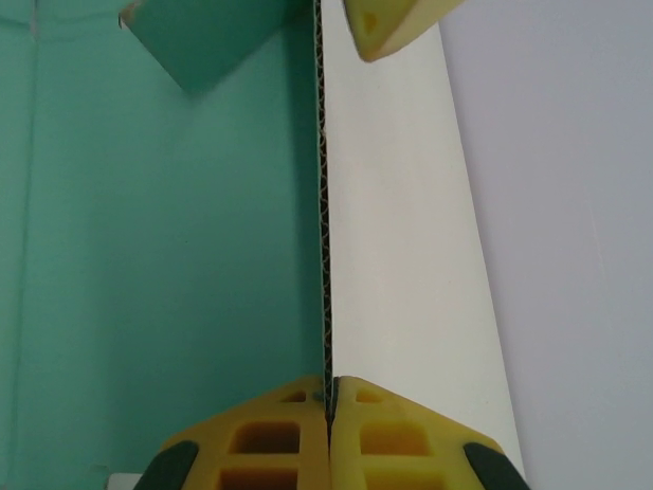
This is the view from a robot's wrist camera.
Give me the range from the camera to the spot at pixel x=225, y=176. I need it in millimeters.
Maybe 158 millimeters.
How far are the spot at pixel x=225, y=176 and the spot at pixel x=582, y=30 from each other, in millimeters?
Somewhere around 442 millimeters.
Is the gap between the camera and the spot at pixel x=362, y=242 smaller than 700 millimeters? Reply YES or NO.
YES.
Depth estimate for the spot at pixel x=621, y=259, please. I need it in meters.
It's roughly 0.409 meters from the lens.
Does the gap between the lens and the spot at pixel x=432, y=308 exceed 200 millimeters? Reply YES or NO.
YES.
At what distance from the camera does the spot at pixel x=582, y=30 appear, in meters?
The camera is 0.417 meters from the spot at pixel x=582, y=30.
